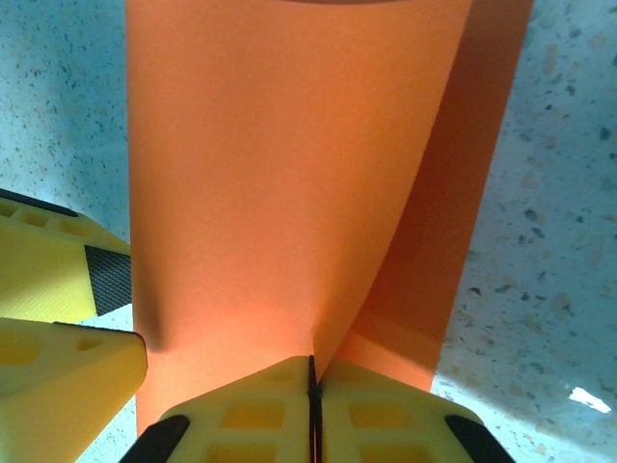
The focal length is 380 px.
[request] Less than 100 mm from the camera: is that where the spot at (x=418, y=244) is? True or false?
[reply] true
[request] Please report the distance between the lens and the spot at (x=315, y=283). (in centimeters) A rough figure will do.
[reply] 10 cm
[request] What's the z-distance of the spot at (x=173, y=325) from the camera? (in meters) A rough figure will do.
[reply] 0.12 m
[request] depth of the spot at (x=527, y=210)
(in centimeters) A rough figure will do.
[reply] 7 cm
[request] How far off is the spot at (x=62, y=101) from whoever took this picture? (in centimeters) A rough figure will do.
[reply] 16 cm
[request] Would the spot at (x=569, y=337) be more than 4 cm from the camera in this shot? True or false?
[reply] true
